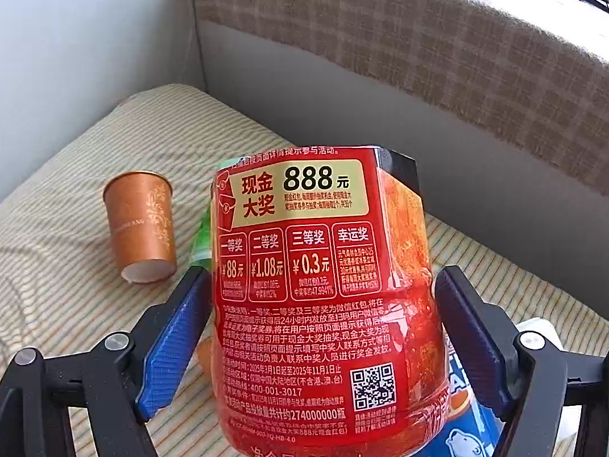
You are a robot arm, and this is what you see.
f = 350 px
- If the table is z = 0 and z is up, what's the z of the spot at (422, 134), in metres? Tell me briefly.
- It's 0.016m up.
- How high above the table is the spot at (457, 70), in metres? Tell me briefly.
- Its height is 0.111m.
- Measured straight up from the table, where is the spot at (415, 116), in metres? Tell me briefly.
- It's 0.035m up.
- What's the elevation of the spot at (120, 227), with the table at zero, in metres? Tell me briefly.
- Its height is 0.052m.
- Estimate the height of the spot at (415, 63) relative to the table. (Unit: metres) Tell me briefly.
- It's 0.099m up.
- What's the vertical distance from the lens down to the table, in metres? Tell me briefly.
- It's 0.272m up.
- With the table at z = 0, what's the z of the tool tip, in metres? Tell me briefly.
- I'd estimate 0.153m.
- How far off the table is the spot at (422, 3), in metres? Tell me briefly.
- It's 0.170m up.
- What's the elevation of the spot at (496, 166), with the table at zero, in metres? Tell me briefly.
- Its height is 0.023m.
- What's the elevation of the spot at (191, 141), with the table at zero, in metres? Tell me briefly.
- Its height is 0.000m.
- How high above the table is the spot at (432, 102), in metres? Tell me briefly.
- It's 0.062m up.
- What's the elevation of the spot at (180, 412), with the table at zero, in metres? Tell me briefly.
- Its height is 0.000m.
